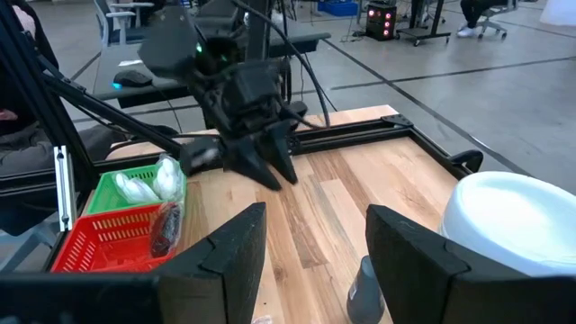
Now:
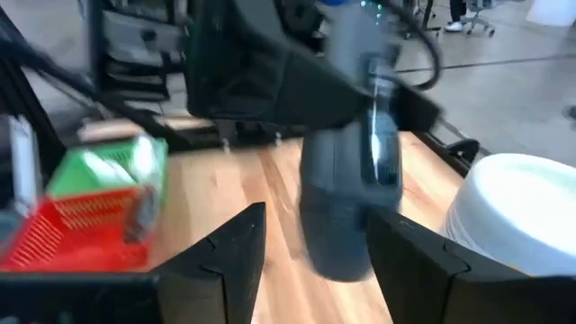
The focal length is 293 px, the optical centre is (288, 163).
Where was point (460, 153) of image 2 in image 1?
[464, 164]
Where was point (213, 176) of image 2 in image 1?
[229, 192]
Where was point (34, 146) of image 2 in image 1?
[69, 167]
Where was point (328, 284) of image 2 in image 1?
[337, 292]
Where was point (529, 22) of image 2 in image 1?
[543, 23]
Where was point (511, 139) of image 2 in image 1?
[526, 144]
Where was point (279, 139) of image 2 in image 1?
[290, 156]
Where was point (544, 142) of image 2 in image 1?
[562, 146]
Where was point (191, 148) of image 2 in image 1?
[208, 166]
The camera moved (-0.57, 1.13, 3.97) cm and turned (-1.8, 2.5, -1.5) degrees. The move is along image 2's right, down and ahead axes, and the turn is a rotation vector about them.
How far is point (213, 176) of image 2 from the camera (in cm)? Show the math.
In image 1: (229, 192)
Lens distortion: small
Without the rotation = (229, 192) rotated by (1.8, -2.5, 1.5) degrees = (215, 181)
Disparity in y = 181 − 176 = 5 px, too small to triangulate
Depth ≈ 53.9 cm
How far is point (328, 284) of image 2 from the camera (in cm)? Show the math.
In image 1: (337, 292)
Lens distortion: small
Without the rotation = (337, 292) rotated by (1.8, -2.5, 1.5) degrees = (320, 281)
Disparity in x = 320 − 328 = -8 px, too small to triangulate
Depth ≈ 37.3 cm
